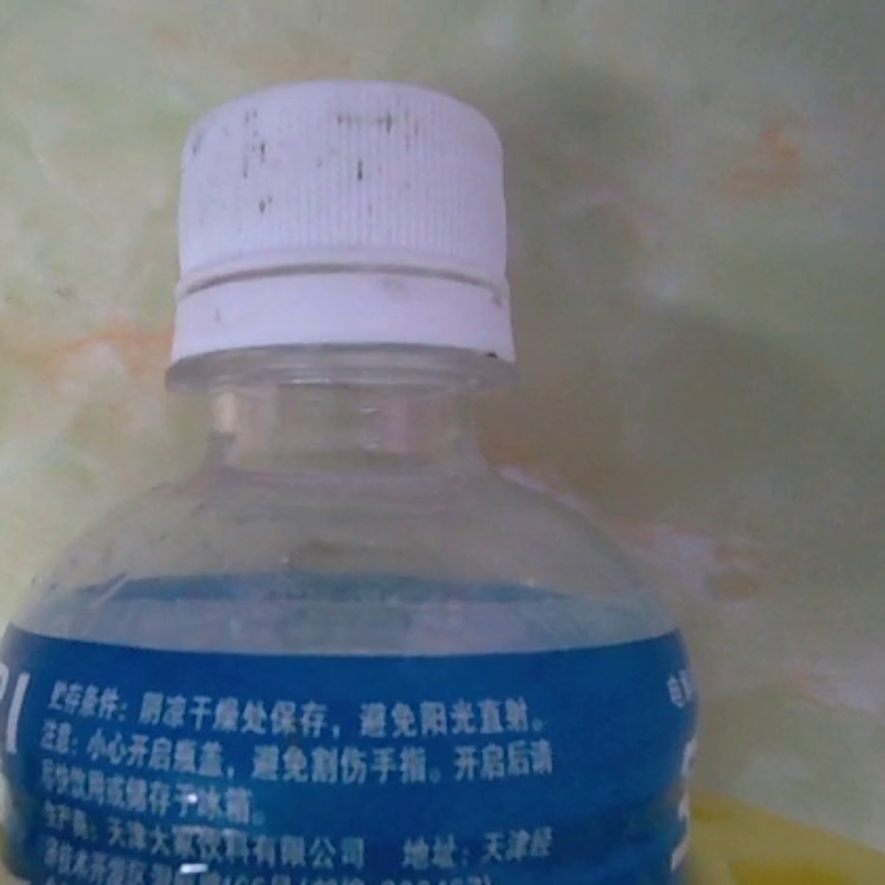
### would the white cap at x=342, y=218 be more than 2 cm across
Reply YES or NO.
YES

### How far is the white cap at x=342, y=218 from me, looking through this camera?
roughly 78 mm

